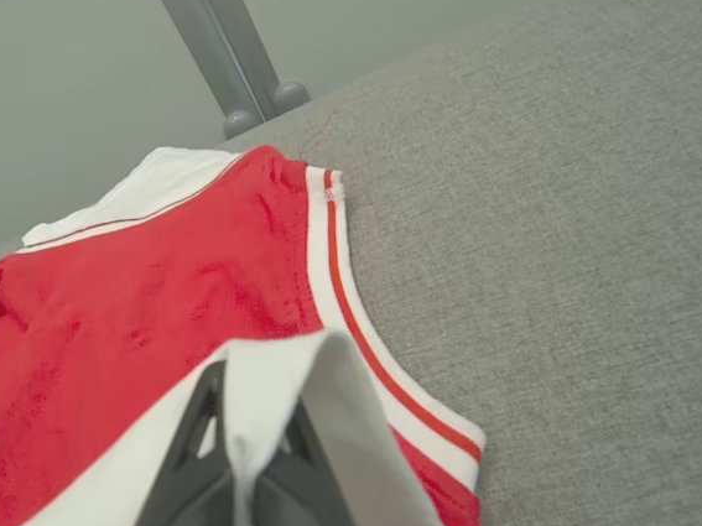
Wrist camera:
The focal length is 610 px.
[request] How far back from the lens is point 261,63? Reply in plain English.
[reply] The estimated depth of point 261,63 from the camera is 0.652 metres.
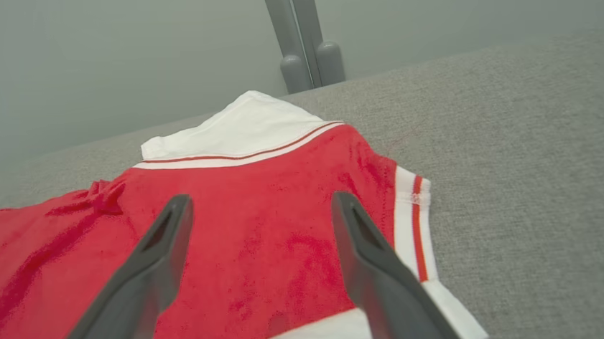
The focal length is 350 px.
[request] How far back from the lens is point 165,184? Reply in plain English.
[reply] The estimated depth of point 165,184 from the camera is 0.233 metres.
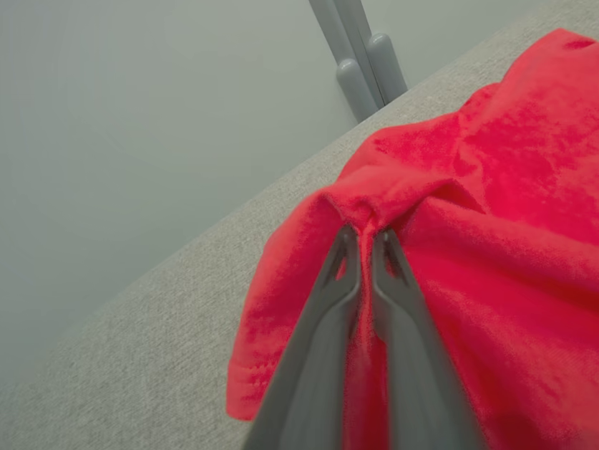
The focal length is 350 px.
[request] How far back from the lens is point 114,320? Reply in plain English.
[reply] The estimated depth of point 114,320 from the camera is 0.210 metres.
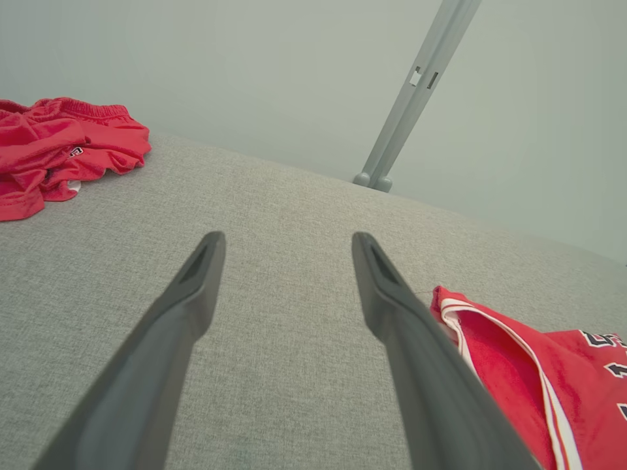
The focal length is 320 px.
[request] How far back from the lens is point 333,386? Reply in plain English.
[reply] The estimated depth of point 333,386 from the camera is 0.218 metres.
